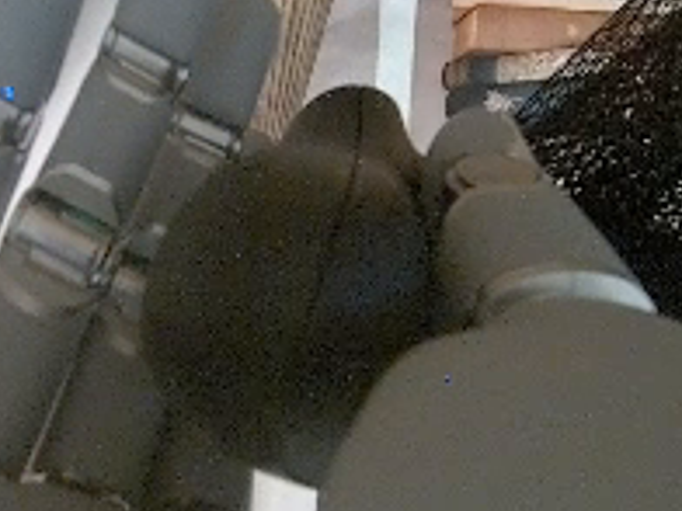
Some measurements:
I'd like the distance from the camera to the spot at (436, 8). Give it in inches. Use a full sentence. The distance from the camera to the spot at (436, 8) is 16.9 inches.
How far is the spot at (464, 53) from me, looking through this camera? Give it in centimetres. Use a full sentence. The spot at (464, 53) is at a depth of 43.3 centimetres.
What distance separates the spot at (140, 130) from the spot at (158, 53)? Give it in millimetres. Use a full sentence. In the real scene, the spot at (140, 130) and the spot at (158, 53) are separated by 11 millimetres, point to point.
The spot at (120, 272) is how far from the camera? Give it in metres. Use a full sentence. From the viewpoint of this photo, the spot at (120, 272) is 0.117 metres away.
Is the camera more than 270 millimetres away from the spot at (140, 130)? no
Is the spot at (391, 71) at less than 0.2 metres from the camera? no
